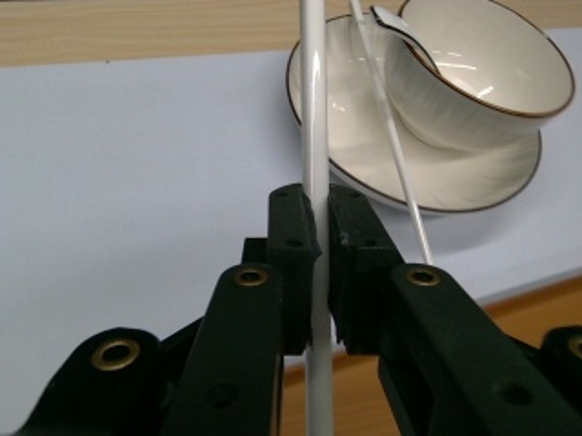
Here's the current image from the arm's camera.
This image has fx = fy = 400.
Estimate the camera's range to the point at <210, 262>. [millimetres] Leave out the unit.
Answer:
214
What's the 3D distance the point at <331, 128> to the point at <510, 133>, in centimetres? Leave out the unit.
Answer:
10.8
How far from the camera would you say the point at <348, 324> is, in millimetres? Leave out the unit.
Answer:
85
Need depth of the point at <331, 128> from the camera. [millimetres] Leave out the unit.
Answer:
271
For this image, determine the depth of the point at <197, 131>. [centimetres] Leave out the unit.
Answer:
25.6
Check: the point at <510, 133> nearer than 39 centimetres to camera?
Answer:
Yes.
